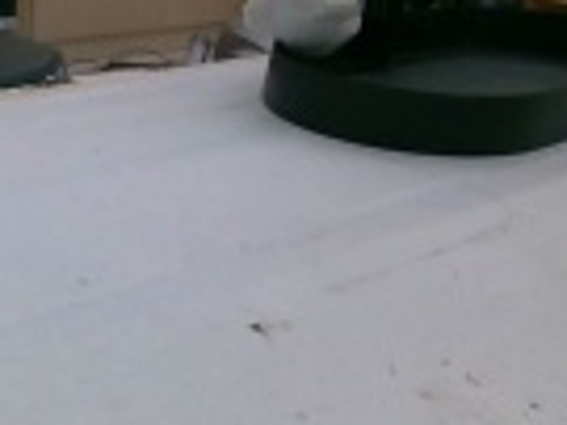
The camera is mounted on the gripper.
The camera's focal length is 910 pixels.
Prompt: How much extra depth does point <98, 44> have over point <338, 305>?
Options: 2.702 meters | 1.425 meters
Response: 2.702 meters

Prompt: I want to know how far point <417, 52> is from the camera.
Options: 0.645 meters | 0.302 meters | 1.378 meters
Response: 0.645 meters

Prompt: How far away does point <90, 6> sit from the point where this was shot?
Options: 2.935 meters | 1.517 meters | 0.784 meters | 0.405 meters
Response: 2.935 meters

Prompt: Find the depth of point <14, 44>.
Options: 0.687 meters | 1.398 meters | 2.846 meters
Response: 1.398 meters

